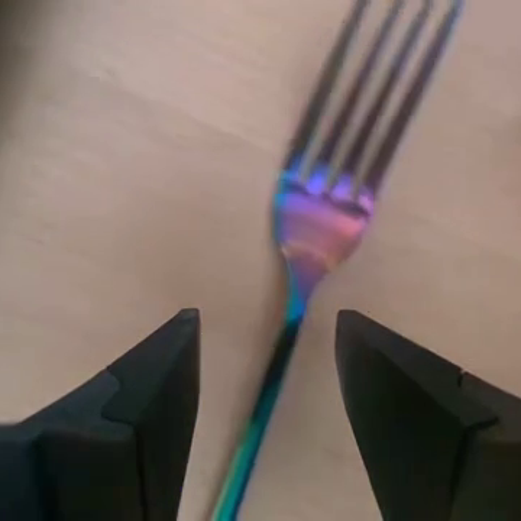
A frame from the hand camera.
### Determine the lateral and vertical displacement of the end effector required to align it with the fork at 333,204 in the gripper's frame. [centimeters] Leave out the unit. Count left and up as positive.
(-1.6, +2.7)

### Approach-axis distance from fingertips to the fork at 333,204, please. [centimeters] Leave out the unit.
2.0

